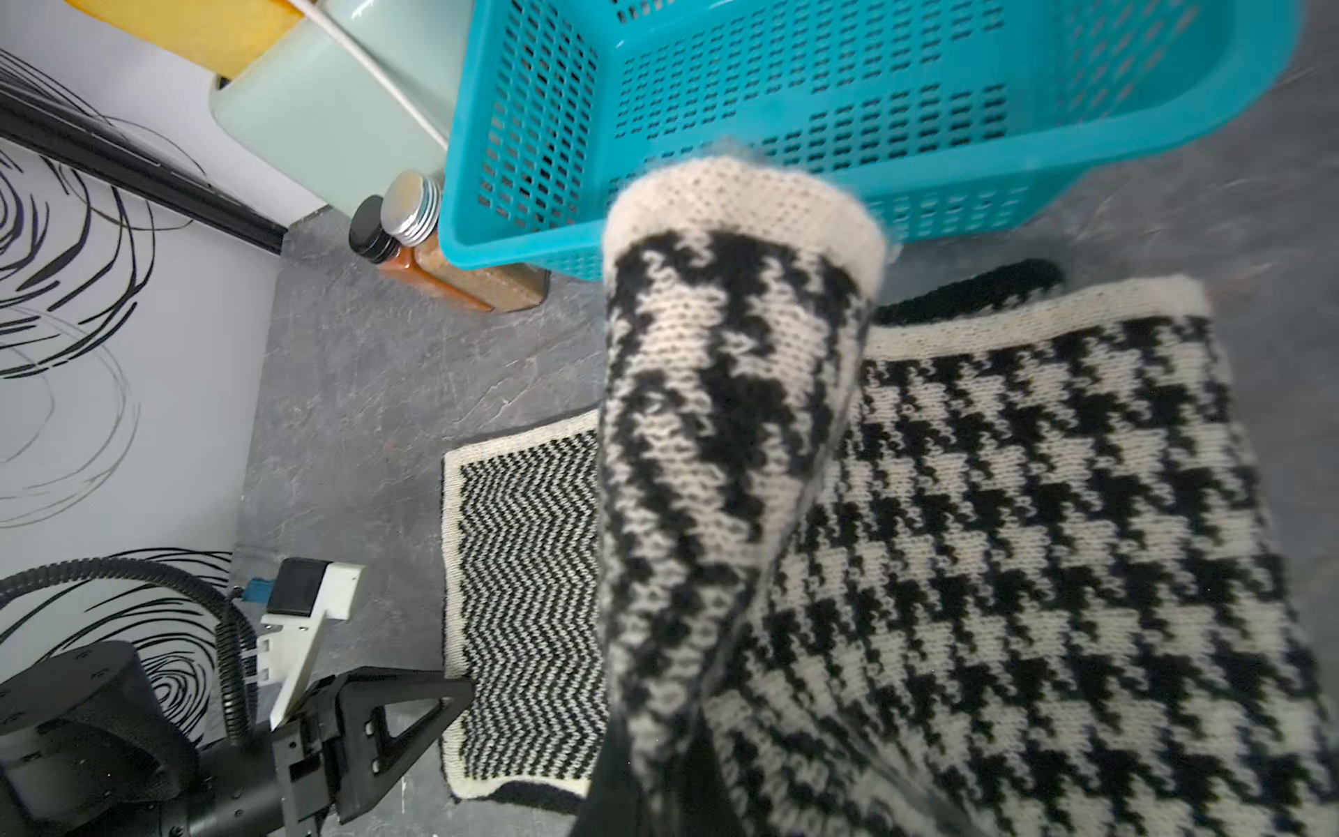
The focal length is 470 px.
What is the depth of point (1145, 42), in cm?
17.0
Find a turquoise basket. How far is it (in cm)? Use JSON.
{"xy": [950, 106], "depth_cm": 26.1}
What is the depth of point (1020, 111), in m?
0.24
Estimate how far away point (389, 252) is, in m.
0.33
